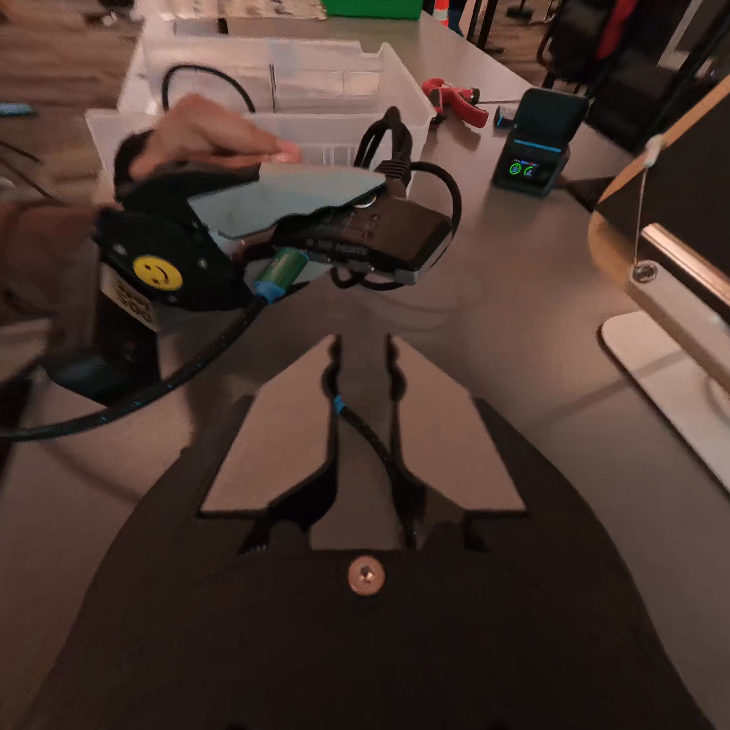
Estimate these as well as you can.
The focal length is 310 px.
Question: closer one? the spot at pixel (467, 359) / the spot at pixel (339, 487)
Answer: The spot at pixel (339, 487).

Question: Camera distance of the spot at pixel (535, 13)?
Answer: 441.4 cm.

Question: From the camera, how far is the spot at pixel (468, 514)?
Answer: 6.3 cm.

